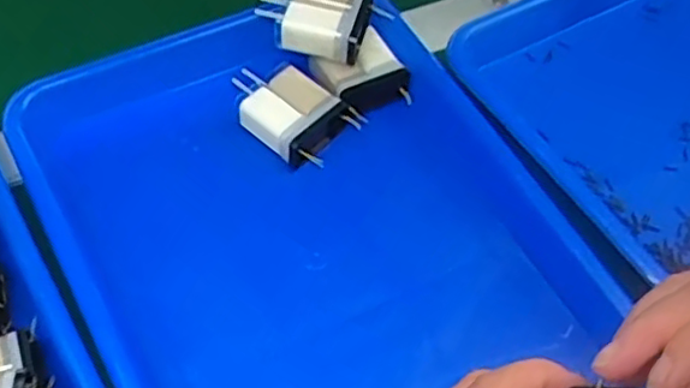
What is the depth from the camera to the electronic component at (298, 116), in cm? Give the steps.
Edges: (241, 70), (329, 142)
Physical size across the view ≈ 6.8 cm
Apparent size = √((329 - 241)² + (142 - 70)²) = 114 px
Focal length ≈ 750 px
Distance from the camera = focal length · physical size / apparent size = 750 · 6.8 / 114 = 44.7 cm
